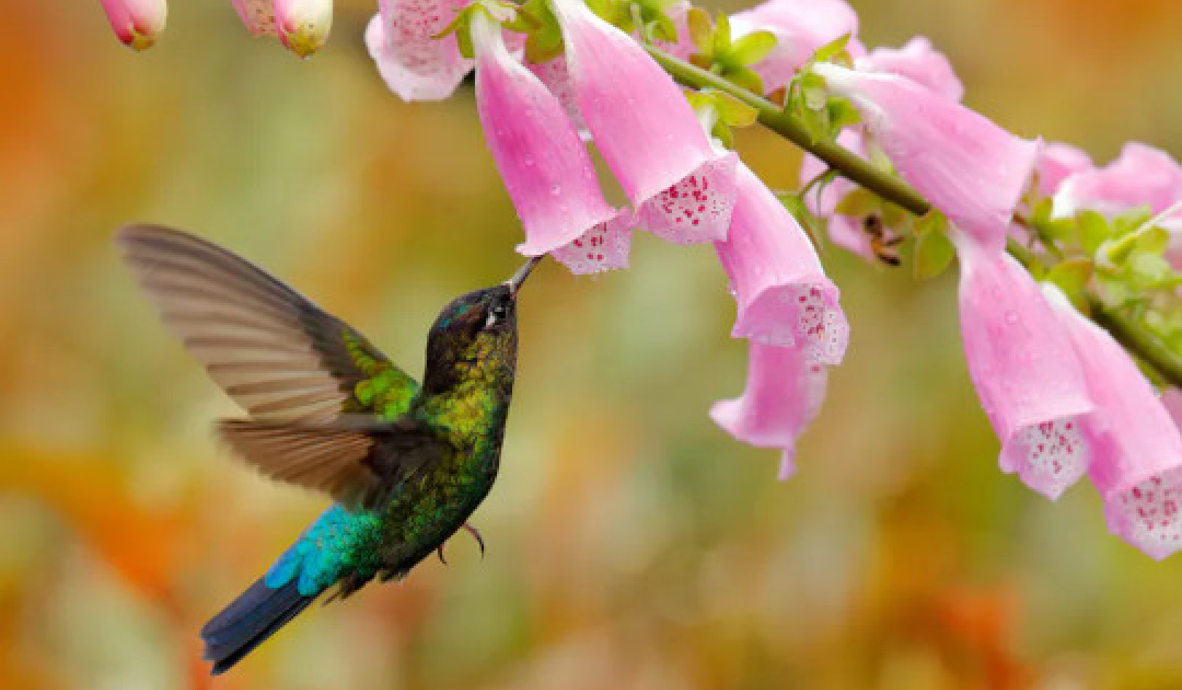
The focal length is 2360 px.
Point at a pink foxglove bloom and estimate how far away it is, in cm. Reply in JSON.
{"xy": [1025, 371], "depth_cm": 46.1}
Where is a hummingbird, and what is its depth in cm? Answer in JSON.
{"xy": [335, 420], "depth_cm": 43.3}
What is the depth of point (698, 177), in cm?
43.2
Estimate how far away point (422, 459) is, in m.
0.46
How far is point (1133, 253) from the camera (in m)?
0.48
